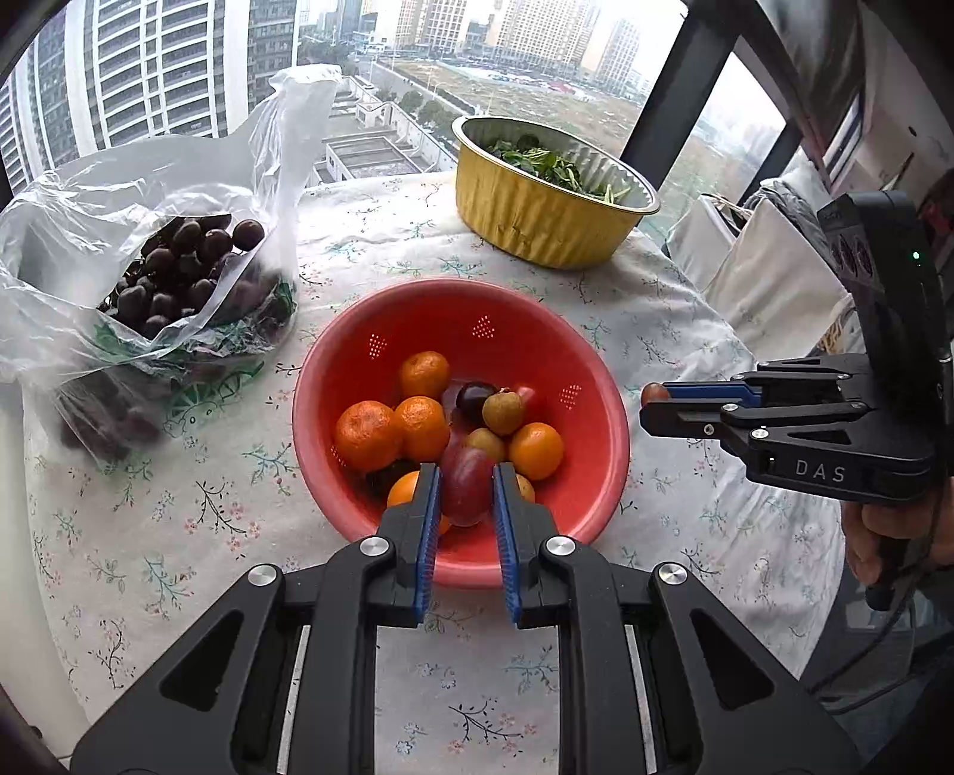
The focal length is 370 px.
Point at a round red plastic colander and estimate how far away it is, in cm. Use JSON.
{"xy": [498, 337], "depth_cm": 26.9}
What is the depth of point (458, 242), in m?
0.36
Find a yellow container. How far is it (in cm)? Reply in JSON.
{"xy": [554, 227], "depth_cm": 32.2}
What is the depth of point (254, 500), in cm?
19.6
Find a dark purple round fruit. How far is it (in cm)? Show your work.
Position in the image: (471, 396)
Endpoints: (465, 418), (482, 382)
Apparent span = sqrt((482 - 465)^2 + (418 - 382)^2) = 40 px
True span: about 2.6 cm
Depth = focal length * true span / apparent span = 370 * 2.6 / 40 = 24.1 cm
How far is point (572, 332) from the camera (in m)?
0.25
